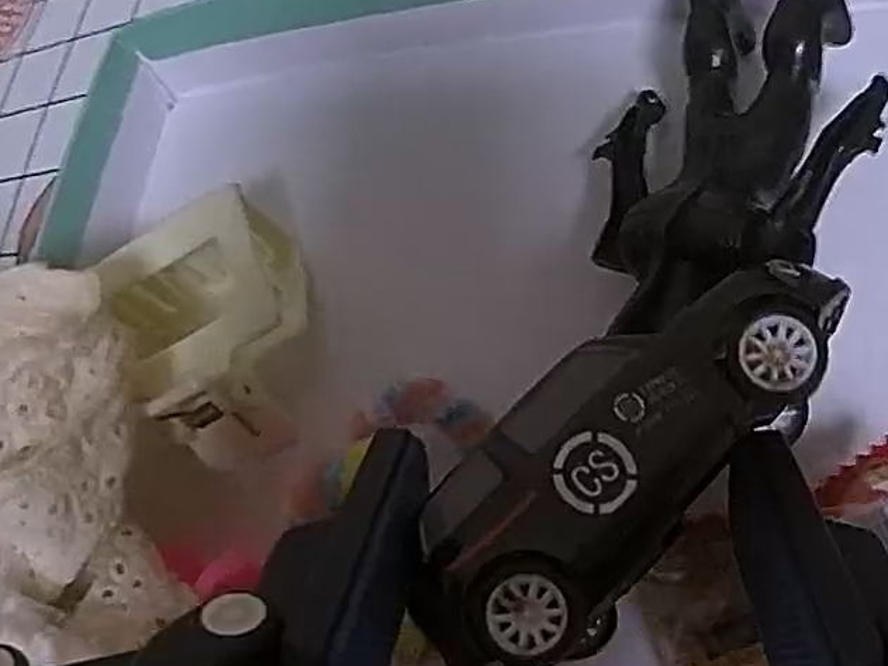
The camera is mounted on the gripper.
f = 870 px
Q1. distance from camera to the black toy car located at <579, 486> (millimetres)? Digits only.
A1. 101

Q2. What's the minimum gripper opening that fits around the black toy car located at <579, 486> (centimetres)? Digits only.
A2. 2.5

